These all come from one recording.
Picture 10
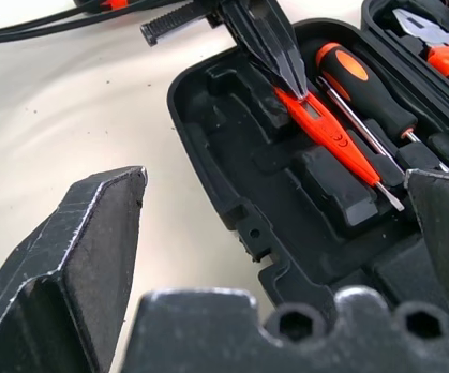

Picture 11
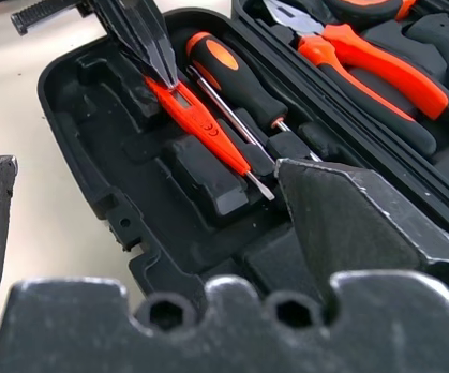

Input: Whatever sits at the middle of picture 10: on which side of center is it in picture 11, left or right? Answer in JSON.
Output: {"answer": "left"}
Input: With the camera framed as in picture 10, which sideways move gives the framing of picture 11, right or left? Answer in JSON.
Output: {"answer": "right"}
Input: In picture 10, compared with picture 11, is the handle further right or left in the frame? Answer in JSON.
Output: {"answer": "right"}
